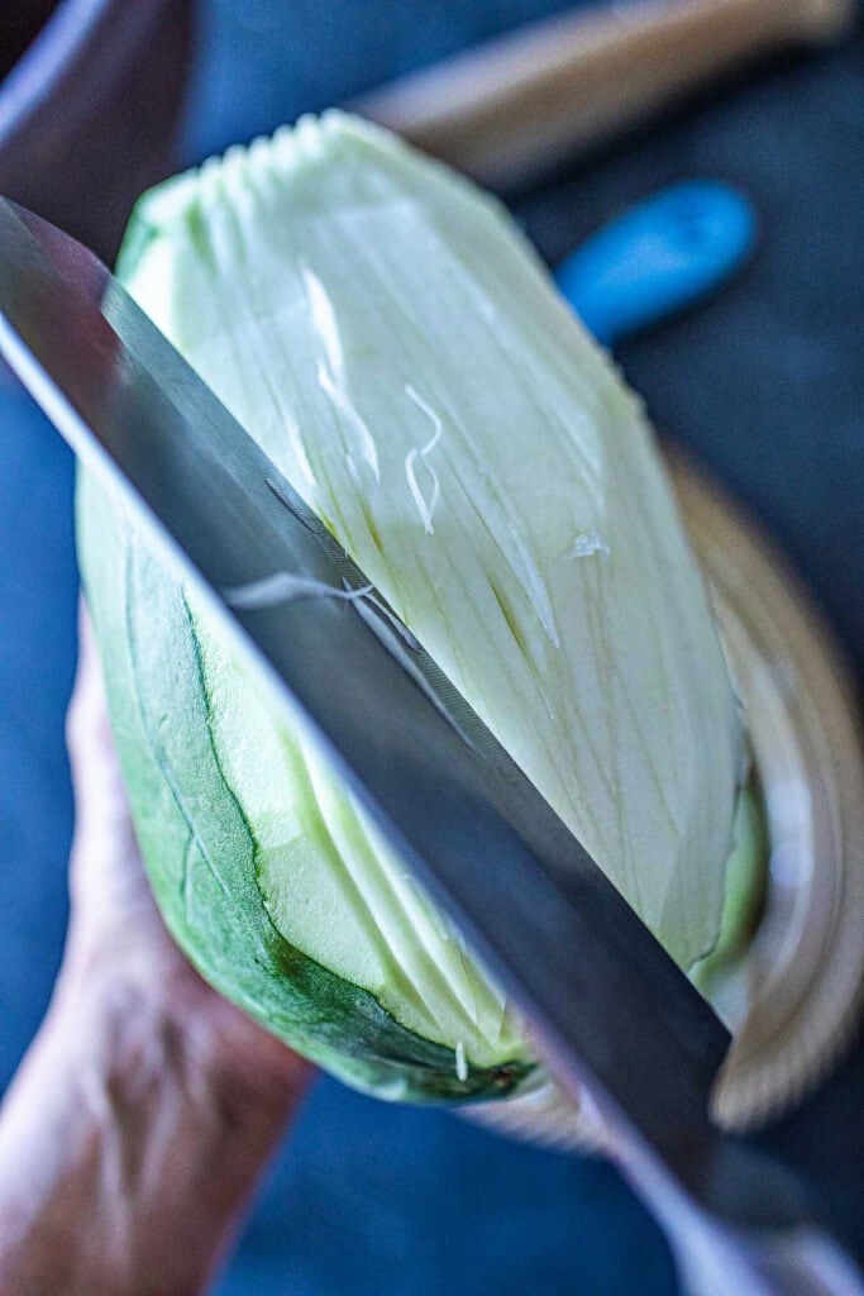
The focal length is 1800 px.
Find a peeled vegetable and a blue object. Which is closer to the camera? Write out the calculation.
Peeled vegetable: at (461, 556), depth ≈ 32.9 cm
Blue object: at (657, 258), depth ≈ 51.3 cm
Comparison: 32.9 < 51.3
Closer to the camera: peeled vegetable
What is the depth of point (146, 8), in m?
0.396
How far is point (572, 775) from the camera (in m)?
0.325
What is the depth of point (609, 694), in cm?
33.5
